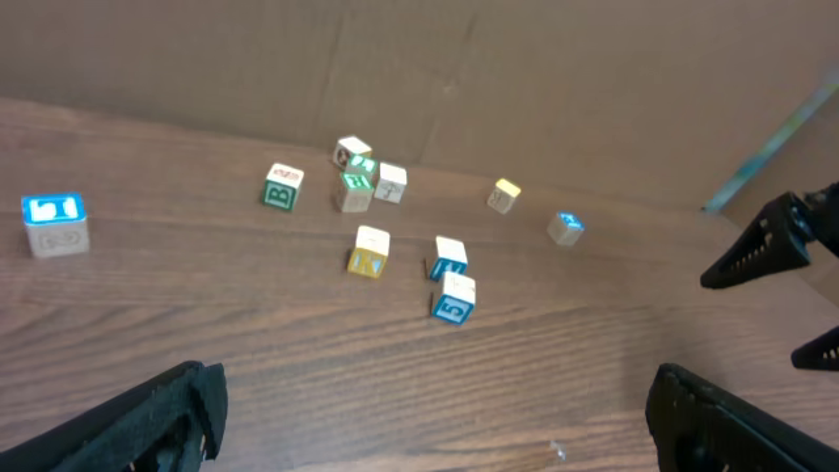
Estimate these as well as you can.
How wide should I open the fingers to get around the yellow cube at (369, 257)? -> 29 mm
